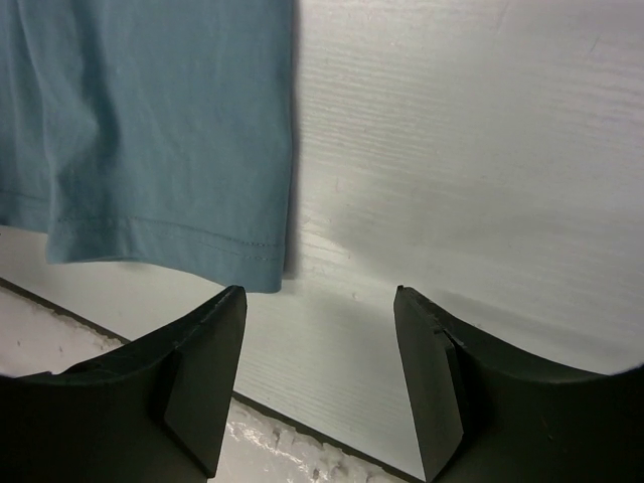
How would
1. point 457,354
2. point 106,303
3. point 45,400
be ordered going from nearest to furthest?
point 45,400
point 457,354
point 106,303

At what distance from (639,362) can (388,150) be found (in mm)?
119

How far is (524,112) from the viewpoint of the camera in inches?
5.27

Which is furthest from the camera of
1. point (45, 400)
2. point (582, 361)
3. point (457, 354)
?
point (582, 361)

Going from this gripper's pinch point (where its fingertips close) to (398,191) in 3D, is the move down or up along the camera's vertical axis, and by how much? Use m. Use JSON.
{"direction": "up", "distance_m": 0.040}

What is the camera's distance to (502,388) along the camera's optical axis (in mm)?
60

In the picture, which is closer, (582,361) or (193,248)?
(582,361)

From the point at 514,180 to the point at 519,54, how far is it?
0.042m

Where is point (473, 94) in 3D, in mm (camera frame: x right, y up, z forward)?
(55, 51, 139)

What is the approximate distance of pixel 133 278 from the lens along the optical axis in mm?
243

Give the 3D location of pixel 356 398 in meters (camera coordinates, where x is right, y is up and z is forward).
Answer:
(0.019, -0.079, 0.197)

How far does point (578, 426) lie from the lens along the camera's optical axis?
48mm

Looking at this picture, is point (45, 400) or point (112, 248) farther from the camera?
point (112, 248)

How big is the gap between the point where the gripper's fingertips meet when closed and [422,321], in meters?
0.050

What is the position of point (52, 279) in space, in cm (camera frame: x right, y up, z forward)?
(-18.9, -2.8, 27.9)

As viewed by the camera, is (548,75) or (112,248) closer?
(548,75)

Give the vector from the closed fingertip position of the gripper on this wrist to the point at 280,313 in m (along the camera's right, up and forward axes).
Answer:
(-0.019, -0.017, 0.053)

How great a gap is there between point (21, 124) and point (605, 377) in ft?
1.011

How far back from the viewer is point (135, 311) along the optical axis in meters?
0.251

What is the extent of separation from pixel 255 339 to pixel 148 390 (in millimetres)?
147

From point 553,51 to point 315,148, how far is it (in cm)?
9.1

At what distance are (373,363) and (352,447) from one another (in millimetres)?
55

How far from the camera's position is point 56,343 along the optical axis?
297mm

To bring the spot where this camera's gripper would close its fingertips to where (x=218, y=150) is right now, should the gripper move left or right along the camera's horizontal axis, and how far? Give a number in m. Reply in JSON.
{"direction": "left", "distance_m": 0.047}

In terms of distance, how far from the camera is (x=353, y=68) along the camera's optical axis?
15.3 centimetres

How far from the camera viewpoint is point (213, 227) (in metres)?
0.201

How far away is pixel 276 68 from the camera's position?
0.165 meters
